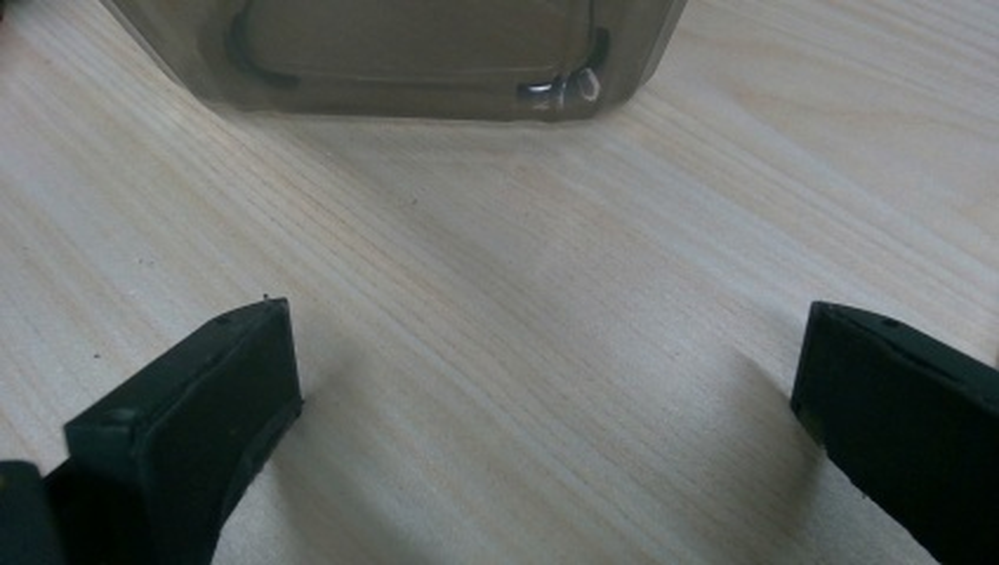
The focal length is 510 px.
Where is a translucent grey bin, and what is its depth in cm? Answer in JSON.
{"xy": [479, 60], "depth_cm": 14.0}
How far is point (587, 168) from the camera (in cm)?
12.4
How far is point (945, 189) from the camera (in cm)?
12.1
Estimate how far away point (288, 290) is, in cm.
10.9
